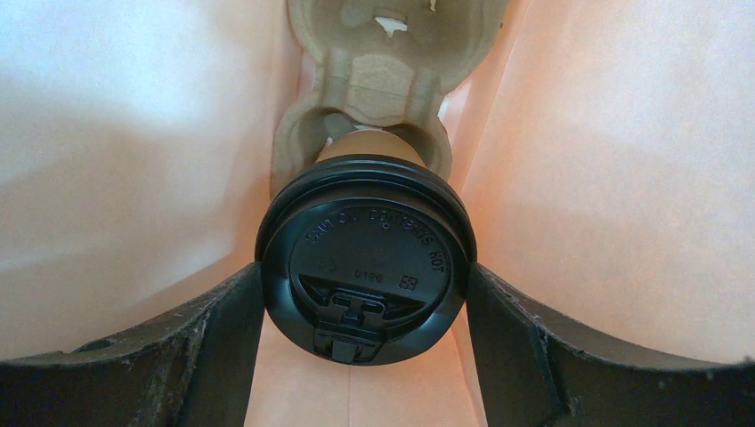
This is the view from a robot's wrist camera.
The black lid has a width of 7.6 centimetres.
